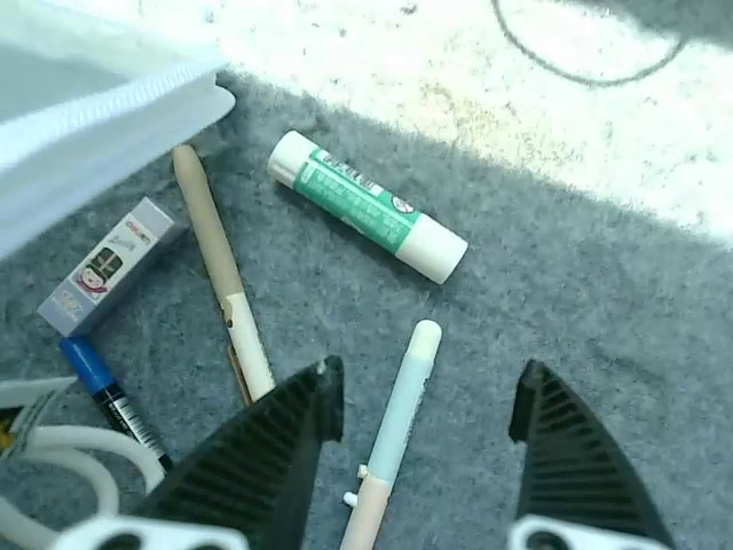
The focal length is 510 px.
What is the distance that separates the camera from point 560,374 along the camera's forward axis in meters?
0.208

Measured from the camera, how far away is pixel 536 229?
0.209m

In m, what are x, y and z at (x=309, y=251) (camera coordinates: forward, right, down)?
(0.209, -0.028, -0.010)

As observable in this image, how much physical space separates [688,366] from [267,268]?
174 millimetres

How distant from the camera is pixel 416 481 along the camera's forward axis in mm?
207

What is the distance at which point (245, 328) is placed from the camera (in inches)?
7.83

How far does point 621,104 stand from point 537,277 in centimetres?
7.9

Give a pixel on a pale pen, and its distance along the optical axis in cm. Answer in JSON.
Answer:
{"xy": [394, 430], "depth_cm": 19.8}

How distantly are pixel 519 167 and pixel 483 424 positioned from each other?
0.105m

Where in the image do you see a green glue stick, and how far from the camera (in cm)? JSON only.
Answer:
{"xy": [368, 206], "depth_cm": 19.1}

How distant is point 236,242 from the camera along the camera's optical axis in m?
0.209

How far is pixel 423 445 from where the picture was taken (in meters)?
0.207

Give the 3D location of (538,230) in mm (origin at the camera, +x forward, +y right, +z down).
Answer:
(209, 65, -18)

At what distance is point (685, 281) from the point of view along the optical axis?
209 mm

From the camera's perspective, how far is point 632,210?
21.0 centimetres

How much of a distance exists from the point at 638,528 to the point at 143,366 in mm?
185
